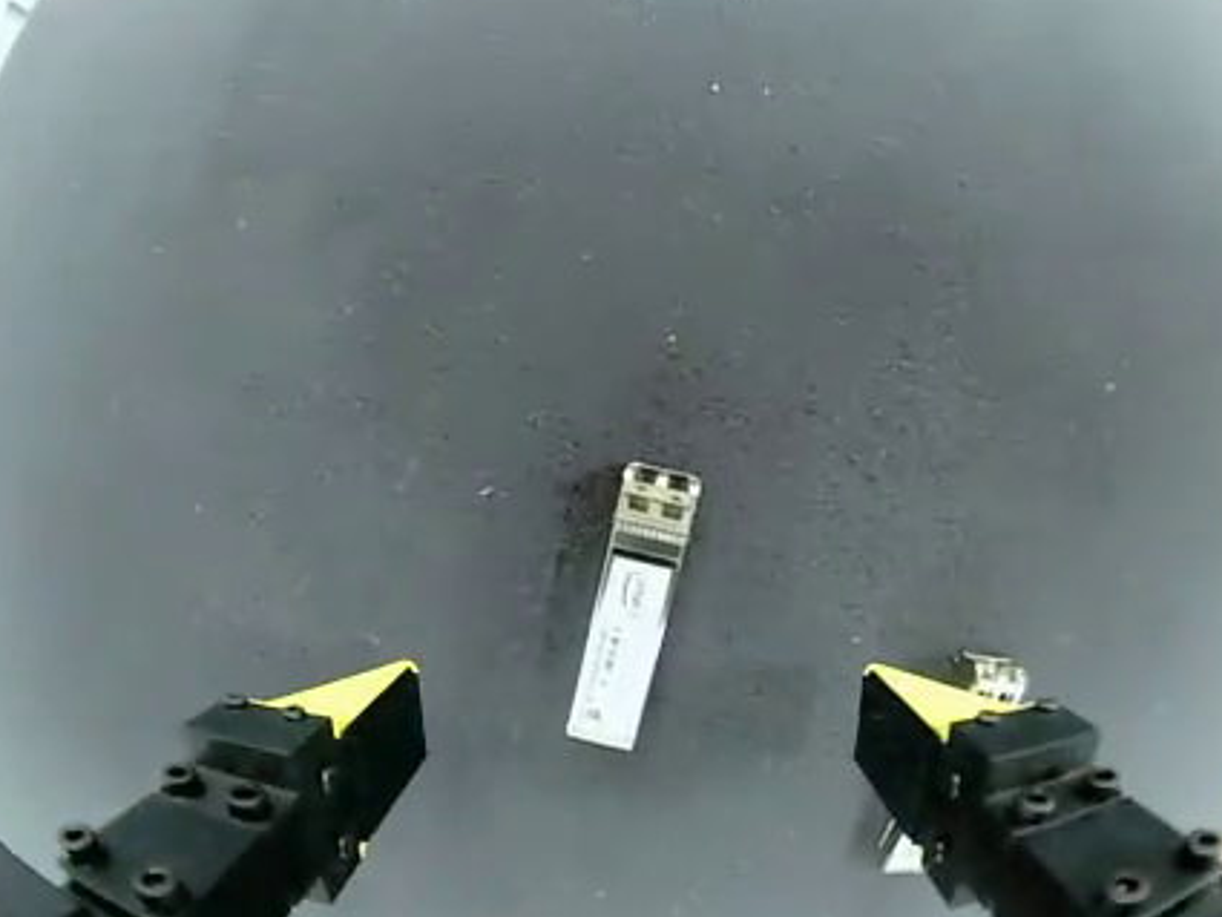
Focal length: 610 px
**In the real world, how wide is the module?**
0.5 inches

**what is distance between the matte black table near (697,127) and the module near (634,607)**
4.0 inches

